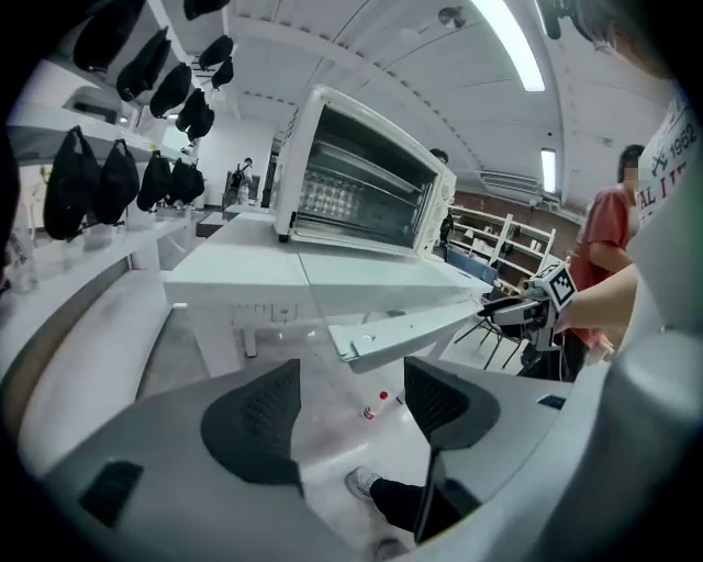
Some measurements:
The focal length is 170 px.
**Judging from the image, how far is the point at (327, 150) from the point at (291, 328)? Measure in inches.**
It comes to 43.8 in.

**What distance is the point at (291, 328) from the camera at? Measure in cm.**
Estimated at 111.4 cm.

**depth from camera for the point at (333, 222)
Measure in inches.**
12.7 in from the camera.

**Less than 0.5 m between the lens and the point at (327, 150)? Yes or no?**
yes

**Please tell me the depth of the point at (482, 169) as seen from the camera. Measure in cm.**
It's 280.0 cm away.

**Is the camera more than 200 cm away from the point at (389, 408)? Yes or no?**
no

